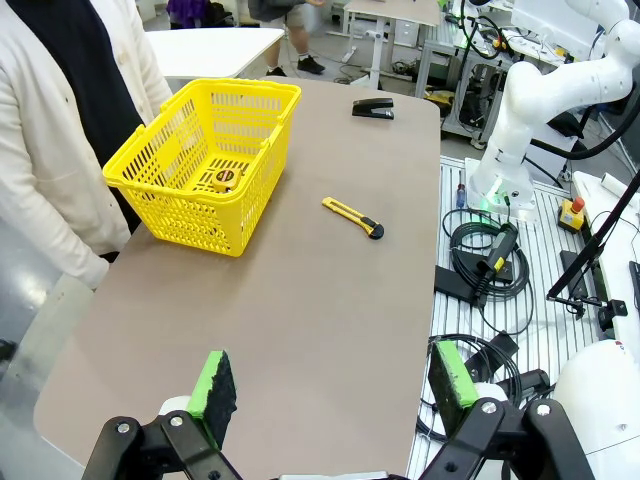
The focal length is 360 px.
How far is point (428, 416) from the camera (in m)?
0.606
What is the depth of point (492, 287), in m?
0.774
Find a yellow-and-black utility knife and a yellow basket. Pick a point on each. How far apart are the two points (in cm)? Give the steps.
Yellow-and-black utility knife: at (372, 227), depth ≈ 69.5 cm
Yellow basket: at (216, 125), depth ≈ 78.0 cm
Difference in the image plane ≈ 41.5 cm
Depth difference = 78.0 − 69.5 = 8.5 cm
Total distance = √(difference in the image plane² + depth difference²) = √(41.5² + 8.5²) = 42.4 cm
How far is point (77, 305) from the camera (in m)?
1.527
